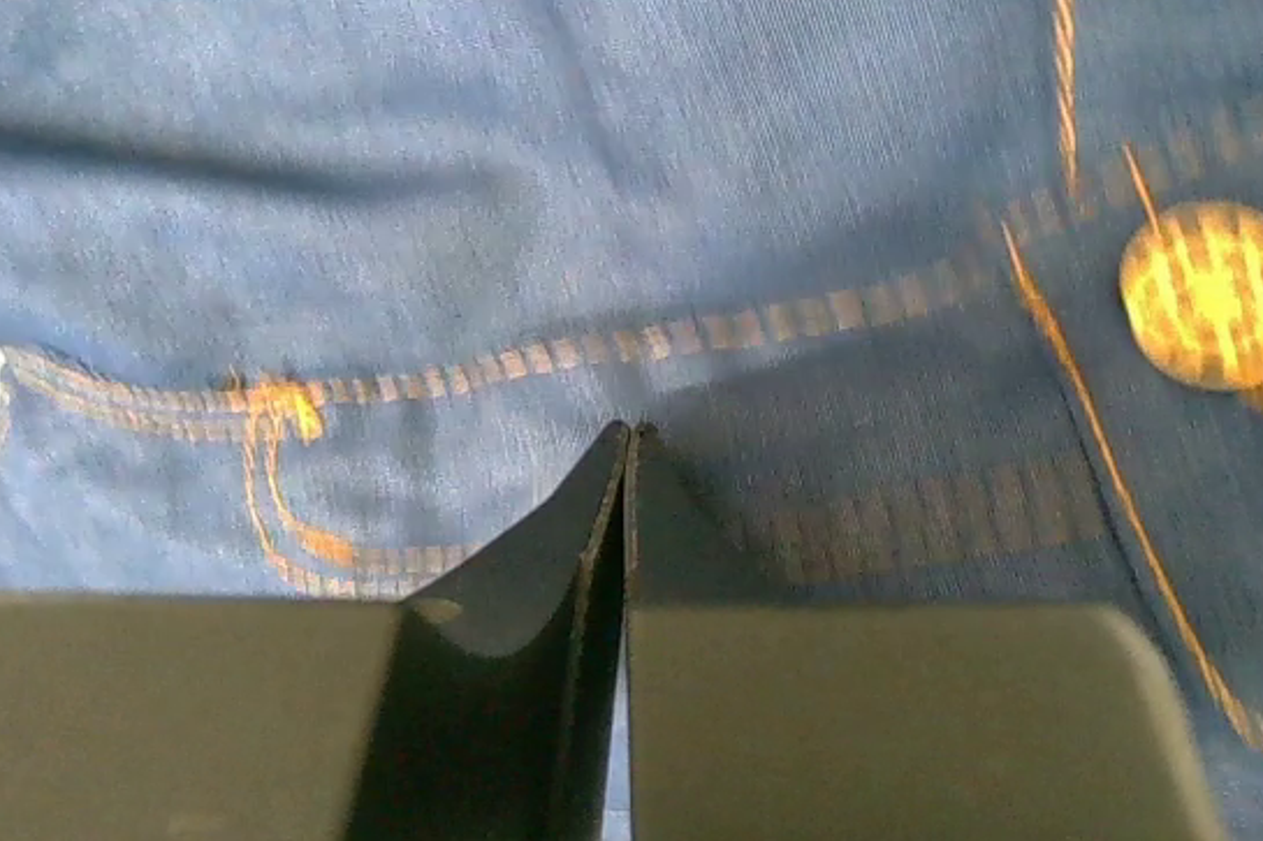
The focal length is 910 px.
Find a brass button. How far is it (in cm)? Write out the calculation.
Pixel: (1213, 295)
Edge pixels: (1215, 202), (1215, 390)
Size in pixels = 390 - 202 = 188 px
True size ~ 2.6 cm
Depth = focal length * true size / size in pixels = 910 * 2.6 / 188 = 12.6 cm
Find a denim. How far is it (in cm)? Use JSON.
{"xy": [619, 72], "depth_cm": 13.6}
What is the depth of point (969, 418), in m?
0.138
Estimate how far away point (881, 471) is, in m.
0.141
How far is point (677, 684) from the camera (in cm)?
3.2
